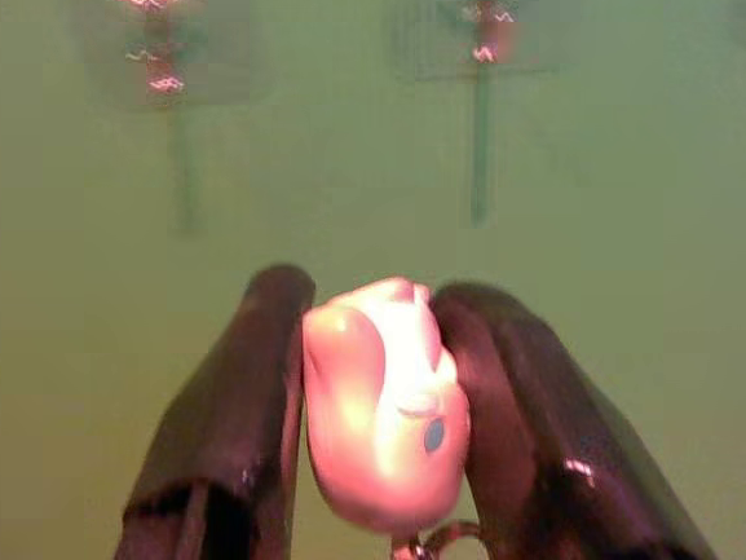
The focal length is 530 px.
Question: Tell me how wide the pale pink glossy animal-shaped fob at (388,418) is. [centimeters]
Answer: About 2.3 centimeters across.

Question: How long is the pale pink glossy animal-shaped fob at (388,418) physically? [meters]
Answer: Looks like 0.037 meters.

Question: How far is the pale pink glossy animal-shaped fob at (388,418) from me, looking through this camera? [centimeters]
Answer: Close to 7.1 centimeters.

